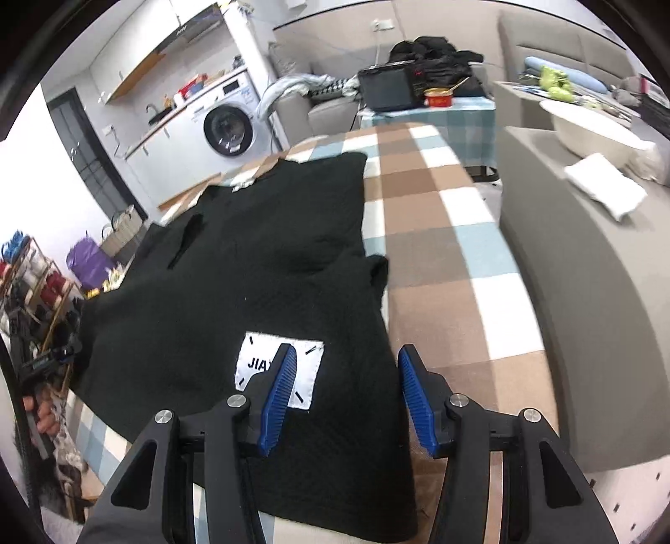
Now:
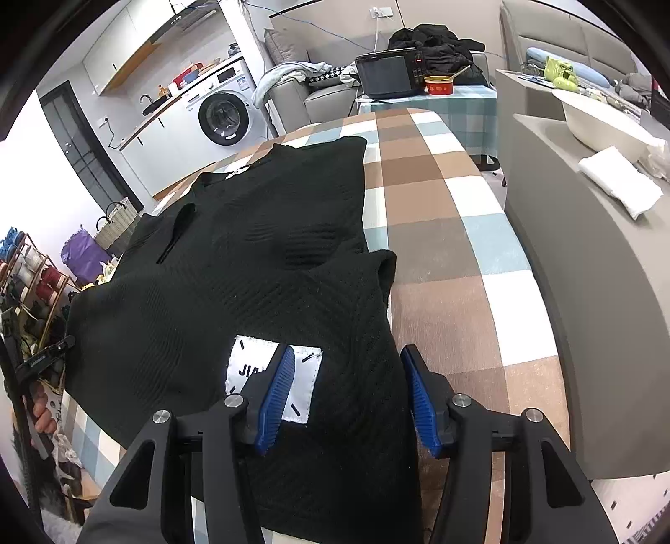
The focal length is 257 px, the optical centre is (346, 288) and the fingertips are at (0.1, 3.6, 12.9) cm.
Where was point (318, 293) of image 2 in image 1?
[321, 295]
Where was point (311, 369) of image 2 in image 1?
[314, 360]
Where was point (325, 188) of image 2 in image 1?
[328, 201]
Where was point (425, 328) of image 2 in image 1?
[418, 327]
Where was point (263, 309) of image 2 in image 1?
[270, 310]
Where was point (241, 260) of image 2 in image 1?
[250, 267]
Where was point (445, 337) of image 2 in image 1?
[436, 335]
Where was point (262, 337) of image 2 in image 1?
[270, 333]
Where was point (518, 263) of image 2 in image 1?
[506, 267]
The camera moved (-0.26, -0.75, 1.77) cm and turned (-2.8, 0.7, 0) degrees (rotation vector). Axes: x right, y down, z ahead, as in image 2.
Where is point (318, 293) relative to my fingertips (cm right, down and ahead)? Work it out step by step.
Match in image 1: (321, 295)
Lens distortion: small
Without the rotation = (321, 295) rotated by (2.8, -0.7, 0) degrees = (318, 282)
Disparity in y = 282 - 293 = -11 px
Pixels from centre = 282 - 288 = -6 px
Depth = (focal length · move down - pixels from centre · move ahead) / disparity = (257 · (-0.75) - (-6) · 1.77) / (-11) = (-192.75 - (-10.62)) / (-11) = -182.13 / (-11) = 16.6 cm
Right of the camera = (x - centre x) · depth / focal length = (318 - 346) · 16.6 / 257 = -1.8 cm
Down from the camera = (y - centre y) · depth / focal length = (293 - 288) · 16.6 / 257 = 0.3 cm
Offset = (right, down, depth) - fingertips = (-1.8, 0.3, 16.6) - (0.1, 3.6, 12.9) = (-1.9, -3.3, 3.7) cm
Would closing now pinch that exact spot? no
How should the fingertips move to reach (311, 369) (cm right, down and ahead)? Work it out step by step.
Match in image 1: (314, 360)
Lens distortion: too large to triangulate
Depth by eye ≈ 14.5 cm
Right of the camera ≈ -2.1 cm
Down from the camera ≈ 4.8 cm
Offset = (right, down, depth) - fingertips = (-2.1, 4.8, 14.5) - (0.1, 3.6, 12.9) = (-2.2, 1.2, 1.6) cm
Would closing now pinch that exact spot? maybe
